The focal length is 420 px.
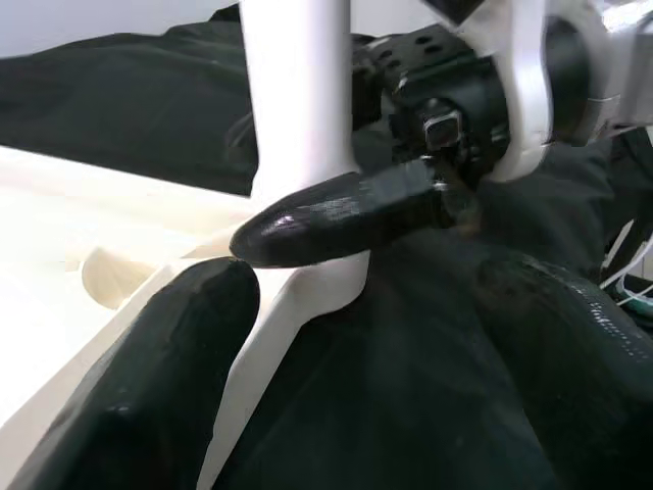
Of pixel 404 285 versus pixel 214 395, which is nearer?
pixel 214 395

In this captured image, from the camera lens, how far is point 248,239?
4.84 inches

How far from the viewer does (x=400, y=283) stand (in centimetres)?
21.5

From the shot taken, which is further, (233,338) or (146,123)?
(146,123)

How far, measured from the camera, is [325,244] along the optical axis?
0.383ft

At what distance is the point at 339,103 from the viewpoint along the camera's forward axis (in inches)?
6.06

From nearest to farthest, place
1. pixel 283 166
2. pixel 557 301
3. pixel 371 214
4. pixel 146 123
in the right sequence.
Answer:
pixel 557 301 < pixel 371 214 < pixel 283 166 < pixel 146 123

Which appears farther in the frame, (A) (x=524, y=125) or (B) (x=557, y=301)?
(A) (x=524, y=125)

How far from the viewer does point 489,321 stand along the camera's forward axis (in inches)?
3.67

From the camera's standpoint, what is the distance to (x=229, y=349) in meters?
0.081

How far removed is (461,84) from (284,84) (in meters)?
0.061

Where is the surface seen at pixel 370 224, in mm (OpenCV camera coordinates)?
(11, -6, 116)

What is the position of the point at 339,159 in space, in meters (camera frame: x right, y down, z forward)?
(0.004, -0.034, 0.165)

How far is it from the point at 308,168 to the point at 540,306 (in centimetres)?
10.8

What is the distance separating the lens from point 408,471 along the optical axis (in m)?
0.142

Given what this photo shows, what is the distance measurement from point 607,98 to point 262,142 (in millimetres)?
129

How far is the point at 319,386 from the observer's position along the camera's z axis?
0.548ft

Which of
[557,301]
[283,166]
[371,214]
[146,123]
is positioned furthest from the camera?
[146,123]

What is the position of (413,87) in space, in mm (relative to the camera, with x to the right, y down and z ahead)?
(28, -53, 139)

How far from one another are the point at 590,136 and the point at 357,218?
10.8 centimetres

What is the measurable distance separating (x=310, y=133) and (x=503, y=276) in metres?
0.095

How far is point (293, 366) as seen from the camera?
178 mm

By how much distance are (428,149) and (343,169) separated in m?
0.041
